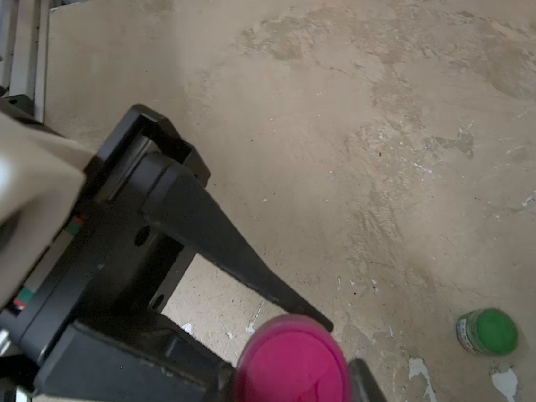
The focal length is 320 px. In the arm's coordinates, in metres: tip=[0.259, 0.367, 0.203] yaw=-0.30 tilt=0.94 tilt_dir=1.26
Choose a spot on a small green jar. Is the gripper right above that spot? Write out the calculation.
Small green jar: at (488, 332)
Going straight down, the gripper lands at: (289, 380)
Gap right in the image: about 0.158 m
Gap up in the image: about 0.030 m
Image right, in the arm's axes = (cos(yaw), sin(yaw)) = (cos(-0.30), sin(-0.30)) = (0.955, -0.296)
Image up, in the arm's axes = (-sin(yaw), cos(yaw)) = (0.296, 0.955)
Move = gap right * image right + gap up * image up = 0.158 * (0.955, -0.296) + 0.030 * (0.296, 0.955) = (0.160, -0.018) m
Goal = tip + move = (0.259, 0.367) + (0.160, -0.018) = (0.419, 0.349) m
Length of the move = sqrt(0.160^2 + (-0.018)^2) = 0.161 m
Lined up (within 0.02 m)? 0.161 >= 0.02, so no
